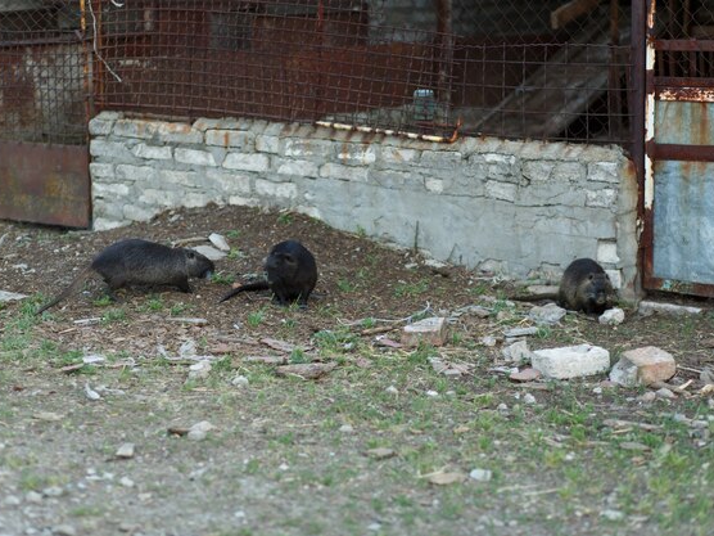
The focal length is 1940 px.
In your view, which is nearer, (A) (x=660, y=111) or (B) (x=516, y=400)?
(B) (x=516, y=400)

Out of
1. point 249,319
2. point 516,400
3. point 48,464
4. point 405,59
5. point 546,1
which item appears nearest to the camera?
point 48,464

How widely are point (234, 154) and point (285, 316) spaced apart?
12.3 ft

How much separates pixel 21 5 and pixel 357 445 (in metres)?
12.6

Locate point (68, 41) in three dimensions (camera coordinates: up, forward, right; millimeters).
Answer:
(2267, 19421, -2892)

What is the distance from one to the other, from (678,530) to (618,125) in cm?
764

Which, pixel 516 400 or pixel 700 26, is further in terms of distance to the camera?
pixel 700 26

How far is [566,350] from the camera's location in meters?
12.6

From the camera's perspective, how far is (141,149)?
18.9 meters

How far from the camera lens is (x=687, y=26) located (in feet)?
55.5

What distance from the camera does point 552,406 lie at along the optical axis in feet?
37.5

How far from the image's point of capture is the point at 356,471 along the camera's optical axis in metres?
9.64

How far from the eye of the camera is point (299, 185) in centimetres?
1763

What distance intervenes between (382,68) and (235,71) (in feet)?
5.87

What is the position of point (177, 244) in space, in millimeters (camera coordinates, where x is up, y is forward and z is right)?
(206, 17275, -1598)

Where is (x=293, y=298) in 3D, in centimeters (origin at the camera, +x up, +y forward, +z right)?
(-24, 1520, -50)

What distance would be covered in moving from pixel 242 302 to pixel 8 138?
20.7 ft

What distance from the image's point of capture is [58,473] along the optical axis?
31.2ft

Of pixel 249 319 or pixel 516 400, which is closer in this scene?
pixel 516 400

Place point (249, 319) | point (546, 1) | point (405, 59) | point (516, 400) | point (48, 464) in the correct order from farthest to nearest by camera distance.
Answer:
point (546, 1)
point (405, 59)
point (249, 319)
point (516, 400)
point (48, 464)

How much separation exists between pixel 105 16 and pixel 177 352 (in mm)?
6629

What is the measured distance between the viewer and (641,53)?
48.0ft

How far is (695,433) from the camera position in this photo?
10.5 m
